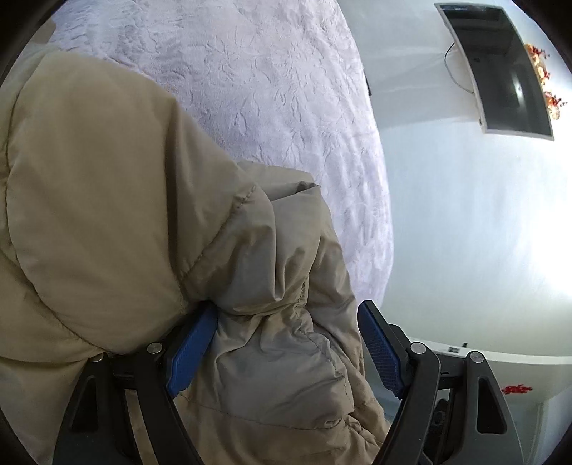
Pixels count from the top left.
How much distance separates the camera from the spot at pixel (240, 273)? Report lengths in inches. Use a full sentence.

The spot at pixel (240, 273) has a depth from the camera of 3.8 inches.

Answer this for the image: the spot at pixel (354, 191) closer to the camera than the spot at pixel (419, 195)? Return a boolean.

True

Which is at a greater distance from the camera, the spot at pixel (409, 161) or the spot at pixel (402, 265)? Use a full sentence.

Of the spot at pixel (409, 161) and the spot at pixel (402, 265), the one farther from the camera is the spot at pixel (402, 265).

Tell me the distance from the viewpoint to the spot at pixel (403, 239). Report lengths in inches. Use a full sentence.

From the viewpoint of this photo, the spot at pixel (403, 239) is 45.5 inches away.

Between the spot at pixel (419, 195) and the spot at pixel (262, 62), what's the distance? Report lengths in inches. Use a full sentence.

The spot at pixel (419, 195) and the spot at pixel (262, 62) sit about 42.4 inches from each other.

